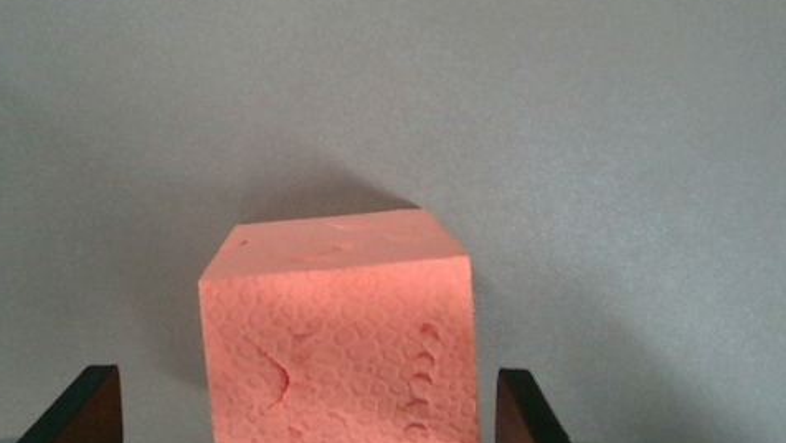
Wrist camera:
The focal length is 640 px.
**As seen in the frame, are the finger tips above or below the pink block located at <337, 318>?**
below

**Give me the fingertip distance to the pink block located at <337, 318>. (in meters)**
0.040

